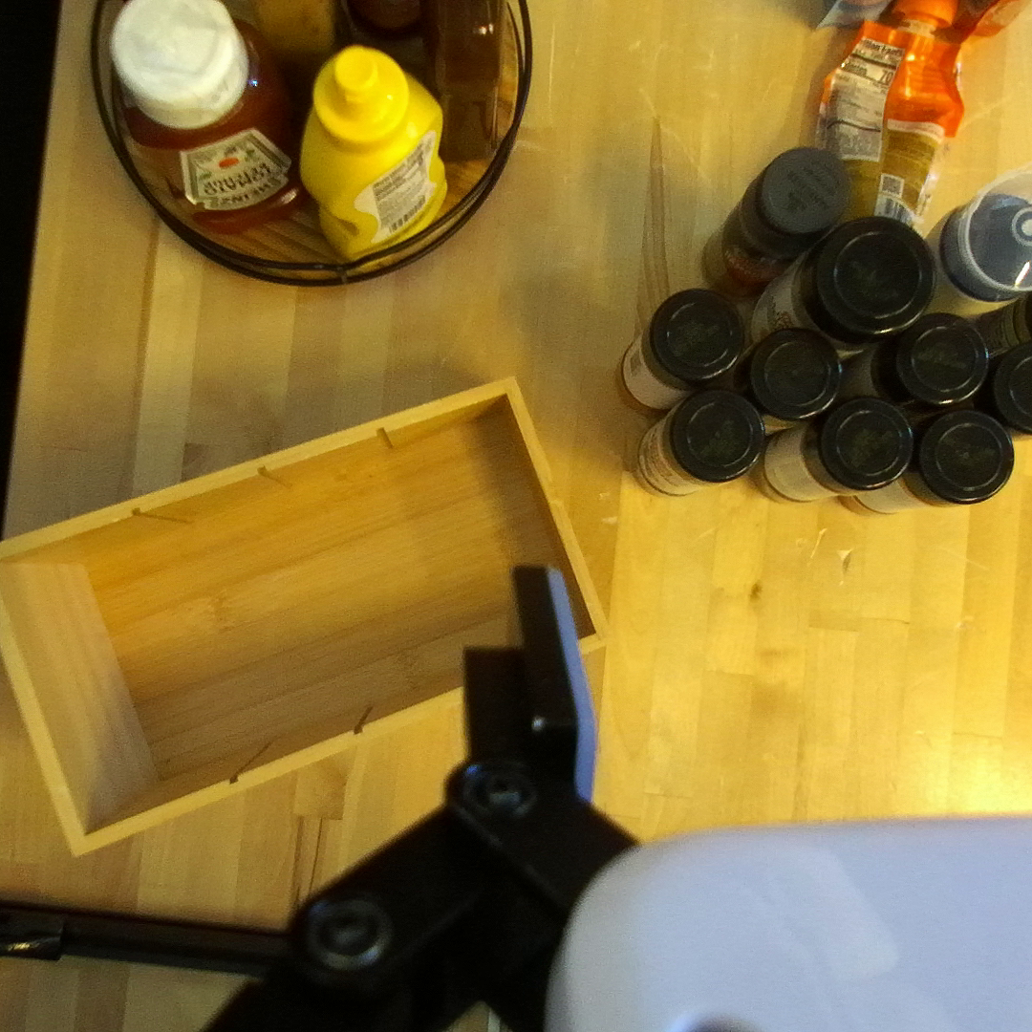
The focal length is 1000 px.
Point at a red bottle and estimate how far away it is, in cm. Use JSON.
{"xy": [209, 123], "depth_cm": 43.4}
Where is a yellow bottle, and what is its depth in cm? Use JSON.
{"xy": [375, 177], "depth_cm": 45.2}
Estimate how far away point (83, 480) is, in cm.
58.7
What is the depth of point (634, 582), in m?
0.57
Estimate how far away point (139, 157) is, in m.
0.56
